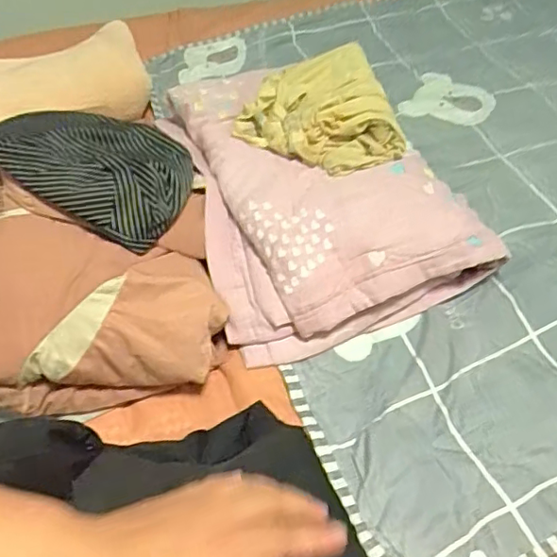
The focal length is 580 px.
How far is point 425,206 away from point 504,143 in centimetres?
34.6

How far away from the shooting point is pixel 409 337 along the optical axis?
716 millimetres

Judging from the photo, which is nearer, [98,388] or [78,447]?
[78,447]

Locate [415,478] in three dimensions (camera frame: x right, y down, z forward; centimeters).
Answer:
(14.5, 21.1, 61.1)

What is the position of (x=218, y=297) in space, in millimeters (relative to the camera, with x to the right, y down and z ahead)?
(-69, 22, 665)

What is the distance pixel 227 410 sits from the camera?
653 millimetres

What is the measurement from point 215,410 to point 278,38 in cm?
75.6

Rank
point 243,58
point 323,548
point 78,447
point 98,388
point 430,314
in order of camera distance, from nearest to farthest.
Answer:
1. point 323,548
2. point 78,447
3. point 98,388
4. point 430,314
5. point 243,58

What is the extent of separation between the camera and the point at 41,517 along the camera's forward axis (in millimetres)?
295

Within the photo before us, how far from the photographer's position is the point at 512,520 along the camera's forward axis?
587mm

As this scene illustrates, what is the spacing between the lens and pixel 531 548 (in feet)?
1.88

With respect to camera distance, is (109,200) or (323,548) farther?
(109,200)

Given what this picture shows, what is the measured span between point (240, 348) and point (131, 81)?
0.51 meters

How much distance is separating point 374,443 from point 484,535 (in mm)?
138

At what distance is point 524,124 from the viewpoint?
99.2 cm

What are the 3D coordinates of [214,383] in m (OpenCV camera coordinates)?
(-0.074, 0.122, 0.672)

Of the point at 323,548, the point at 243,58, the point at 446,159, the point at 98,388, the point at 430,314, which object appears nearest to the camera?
the point at 323,548

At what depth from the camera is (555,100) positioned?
102.2 cm

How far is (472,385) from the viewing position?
678mm

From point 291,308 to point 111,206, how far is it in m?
0.23

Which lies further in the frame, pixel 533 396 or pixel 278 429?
pixel 533 396

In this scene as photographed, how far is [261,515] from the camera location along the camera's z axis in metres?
0.32

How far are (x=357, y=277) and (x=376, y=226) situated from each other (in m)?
0.07
